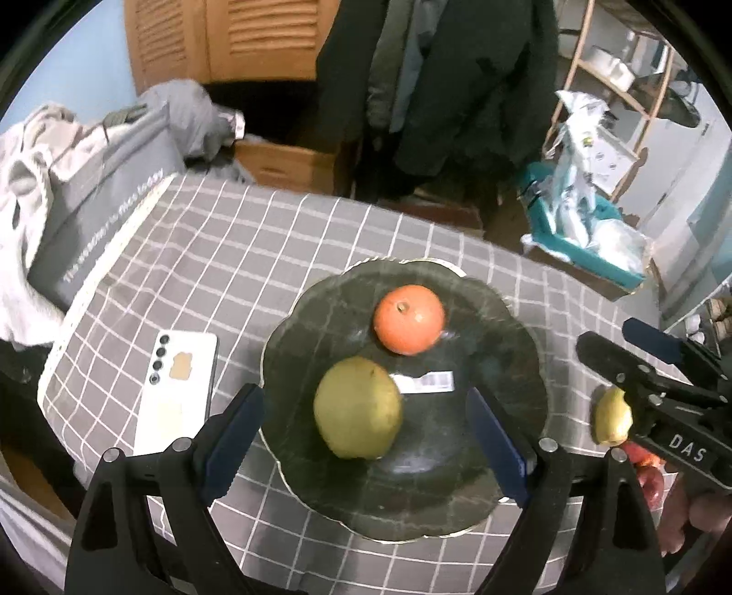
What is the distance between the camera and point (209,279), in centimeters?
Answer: That's 28.5cm.
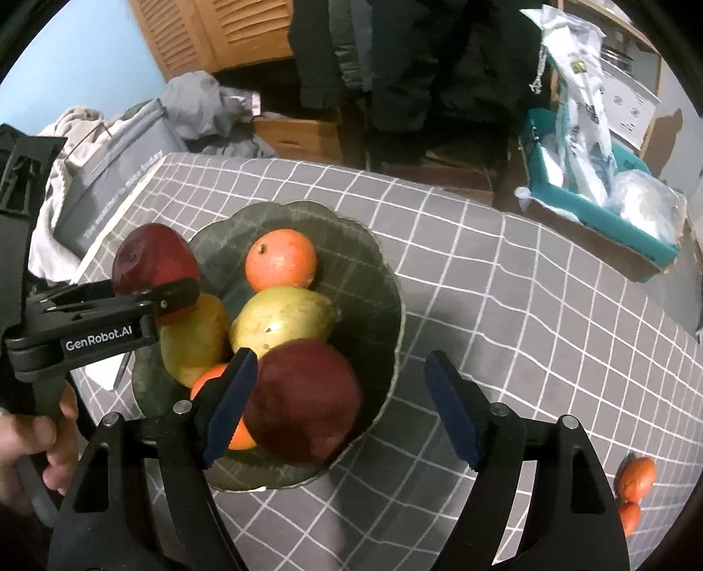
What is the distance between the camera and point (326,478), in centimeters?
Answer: That's 15.9cm.
